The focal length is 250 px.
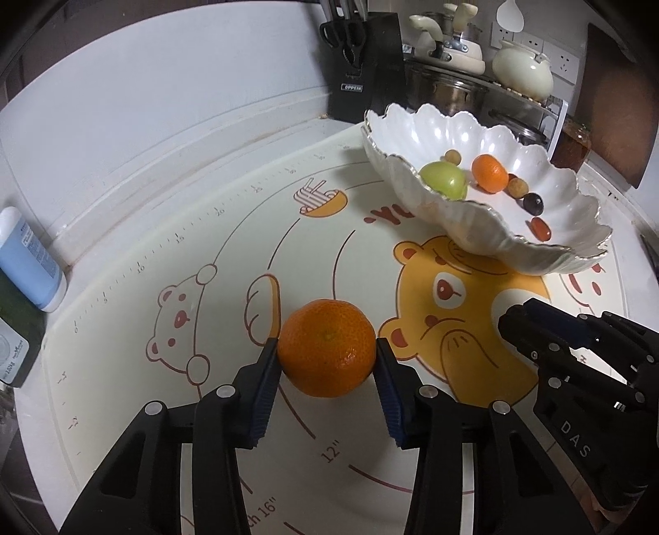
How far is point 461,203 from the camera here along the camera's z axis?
0.416 feet

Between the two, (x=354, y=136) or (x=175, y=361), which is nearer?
(x=175, y=361)

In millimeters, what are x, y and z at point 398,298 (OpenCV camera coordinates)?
(49, 13, 169)

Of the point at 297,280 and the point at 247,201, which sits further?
the point at 247,201

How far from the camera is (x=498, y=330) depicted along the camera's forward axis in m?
0.149

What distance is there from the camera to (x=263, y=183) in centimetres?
26.3

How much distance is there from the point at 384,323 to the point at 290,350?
0.078m

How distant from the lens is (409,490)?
0.094 meters

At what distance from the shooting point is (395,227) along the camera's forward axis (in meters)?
0.213

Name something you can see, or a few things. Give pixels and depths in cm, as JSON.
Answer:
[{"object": "mandarin", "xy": [328, 348], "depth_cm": 9.5}]

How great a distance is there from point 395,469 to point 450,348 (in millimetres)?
83

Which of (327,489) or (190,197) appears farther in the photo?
(190,197)

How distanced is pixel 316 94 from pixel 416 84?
9.97 inches

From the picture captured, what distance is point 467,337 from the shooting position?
148mm

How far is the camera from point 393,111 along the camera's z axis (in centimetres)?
25.0

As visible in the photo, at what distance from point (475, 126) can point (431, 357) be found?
0.331 meters

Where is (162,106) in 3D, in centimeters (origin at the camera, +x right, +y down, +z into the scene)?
(-20.9, -22.1, 21.6)

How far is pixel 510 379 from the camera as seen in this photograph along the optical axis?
12.6 centimetres
